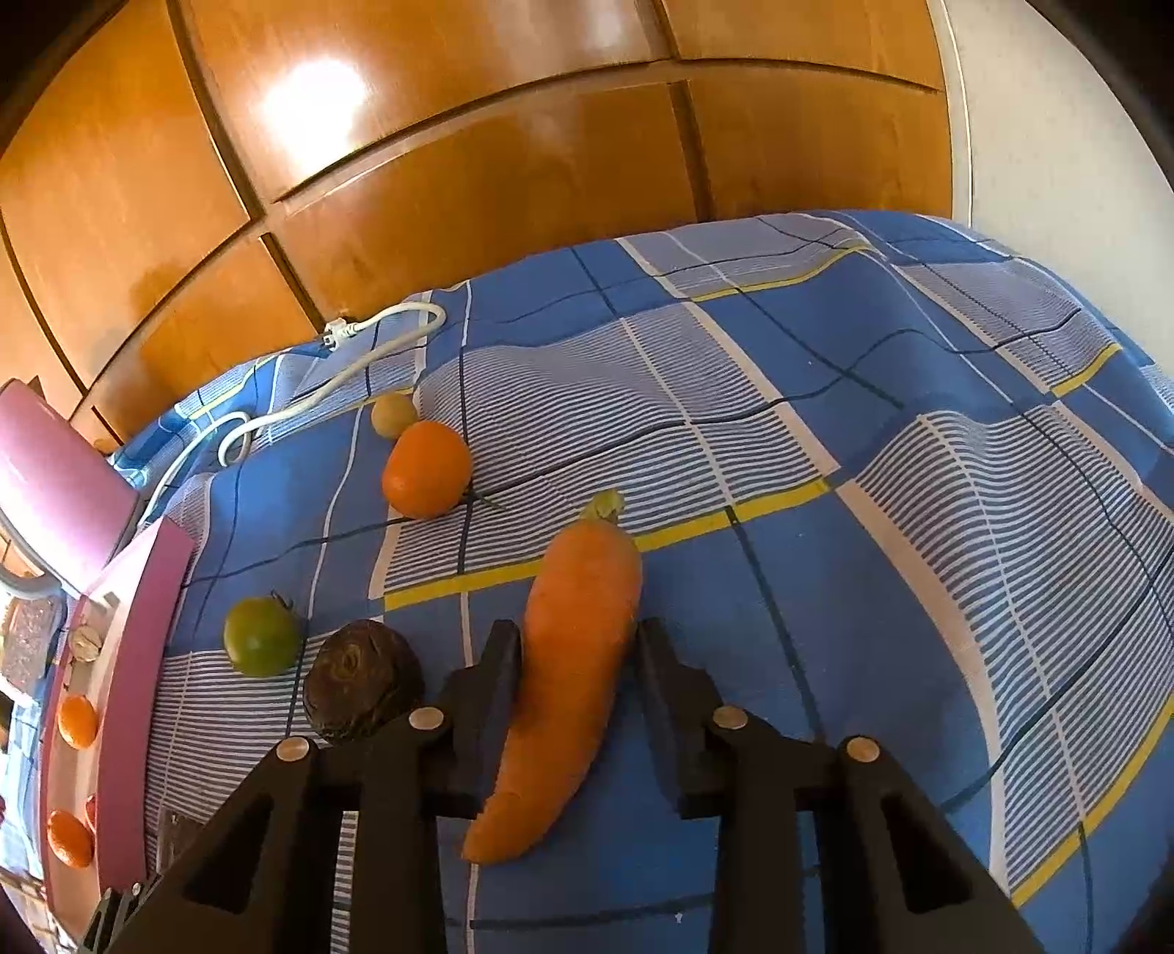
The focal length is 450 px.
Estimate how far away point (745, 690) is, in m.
0.10
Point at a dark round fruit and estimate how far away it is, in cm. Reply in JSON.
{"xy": [365, 677], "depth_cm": 11.4}
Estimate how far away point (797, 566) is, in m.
0.12
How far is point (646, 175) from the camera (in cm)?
32.2
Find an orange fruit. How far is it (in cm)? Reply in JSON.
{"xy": [430, 465], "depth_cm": 16.7}
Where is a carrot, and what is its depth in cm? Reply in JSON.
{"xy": [585, 594], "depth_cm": 11.1}
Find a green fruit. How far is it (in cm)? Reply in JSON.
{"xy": [263, 630], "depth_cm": 13.5}
